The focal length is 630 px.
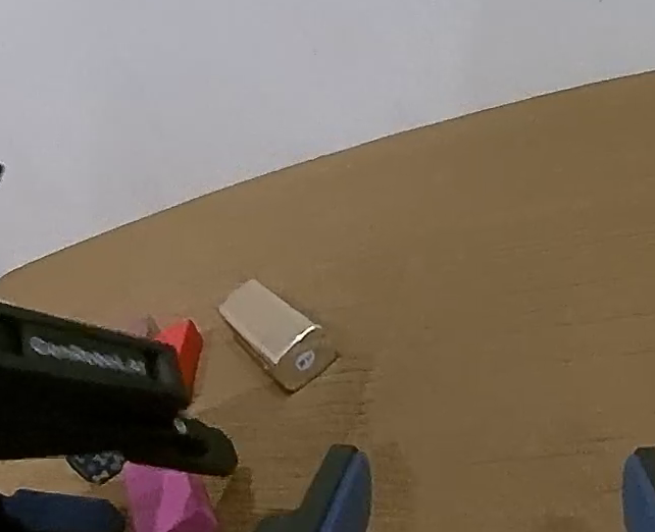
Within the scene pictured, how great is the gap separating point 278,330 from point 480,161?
19.2 cm

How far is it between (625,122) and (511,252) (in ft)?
0.488

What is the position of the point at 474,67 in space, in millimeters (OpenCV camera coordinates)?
(111, -158, 472)

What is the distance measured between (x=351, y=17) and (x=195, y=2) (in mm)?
149

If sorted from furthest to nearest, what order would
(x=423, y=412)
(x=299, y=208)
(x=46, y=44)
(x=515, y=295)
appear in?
(x=46, y=44), (x=299, y=208), (x=515, y=295), (x=423, y=412)

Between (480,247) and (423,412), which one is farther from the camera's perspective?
(480,247)

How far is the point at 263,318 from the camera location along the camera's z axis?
0.326m

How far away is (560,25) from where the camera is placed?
0.426 m

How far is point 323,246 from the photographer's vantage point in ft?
1.345

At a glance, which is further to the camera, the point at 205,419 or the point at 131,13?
the point at 131,13

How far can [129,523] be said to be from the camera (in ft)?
0.880

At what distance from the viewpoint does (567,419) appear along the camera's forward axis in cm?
20.1

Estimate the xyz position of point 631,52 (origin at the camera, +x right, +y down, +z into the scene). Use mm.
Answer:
(220, -165, 414)

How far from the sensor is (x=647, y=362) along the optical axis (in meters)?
0.203

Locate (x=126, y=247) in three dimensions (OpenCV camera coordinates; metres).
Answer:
(-0.215, -0.020, 0.643)

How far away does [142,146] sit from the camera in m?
0.641

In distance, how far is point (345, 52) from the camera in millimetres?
504

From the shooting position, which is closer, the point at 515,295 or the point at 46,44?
the point at 515,295

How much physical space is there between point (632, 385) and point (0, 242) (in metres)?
0.874

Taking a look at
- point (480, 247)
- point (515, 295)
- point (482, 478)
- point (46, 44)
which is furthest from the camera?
point (46, 44)

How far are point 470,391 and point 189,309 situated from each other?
247 mm

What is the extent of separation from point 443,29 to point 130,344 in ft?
1.220

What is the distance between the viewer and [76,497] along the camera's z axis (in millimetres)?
249
